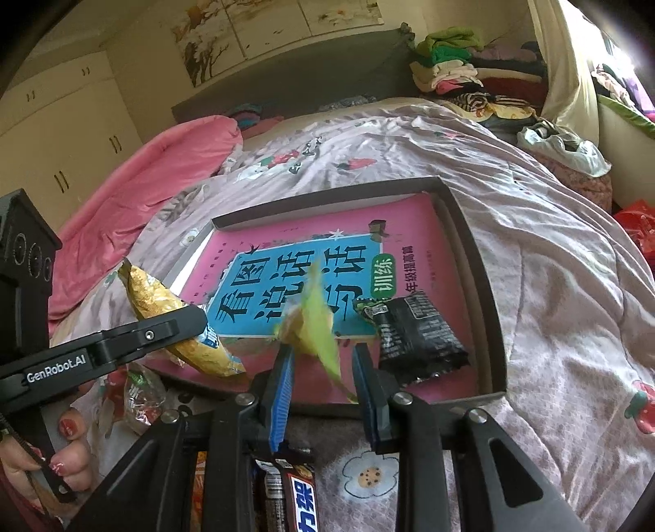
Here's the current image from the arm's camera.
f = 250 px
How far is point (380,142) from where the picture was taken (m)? 0.48 metres
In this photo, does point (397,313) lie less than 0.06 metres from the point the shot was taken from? nope
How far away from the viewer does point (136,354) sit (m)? 0.10 metres
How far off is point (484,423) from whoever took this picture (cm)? 6 centimetres
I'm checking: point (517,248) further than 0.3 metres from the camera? nope
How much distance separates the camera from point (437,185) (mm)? 228 millimetres
